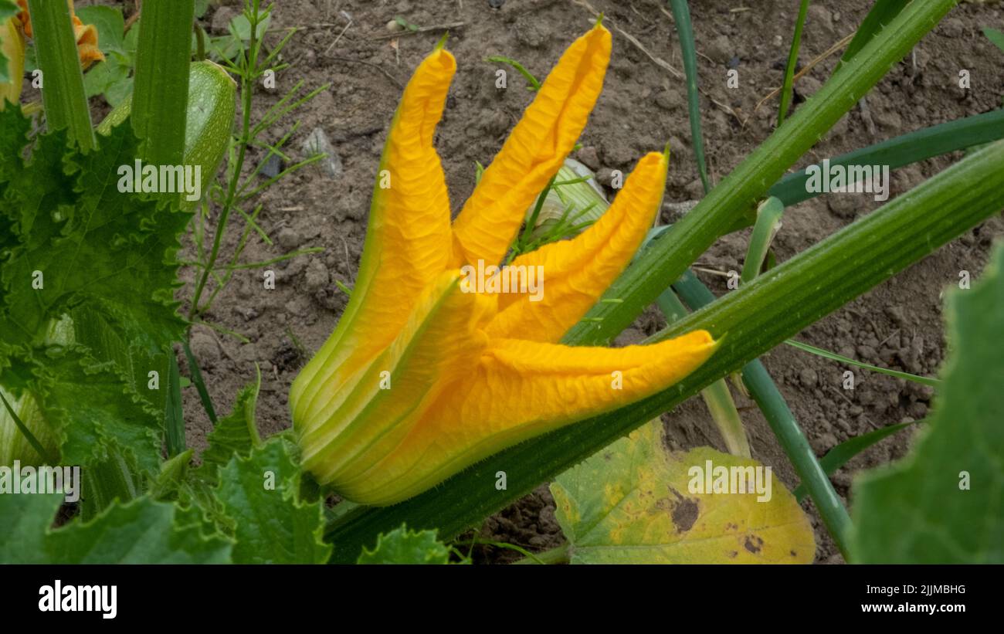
In the comparison between the yellow zucchini flower seen at x=462, y=329 and the yellowing leaf seen at x=672, y=515, the closer to the camera is the yellow zucchini flower.
Behind point x=873, y=540, at a greater camera distance, sits point x=346, y=157, by 35 centimeters.
The young squash fruit seen at x=199, y=120 lies at roughly 58 centimeters from the camera.
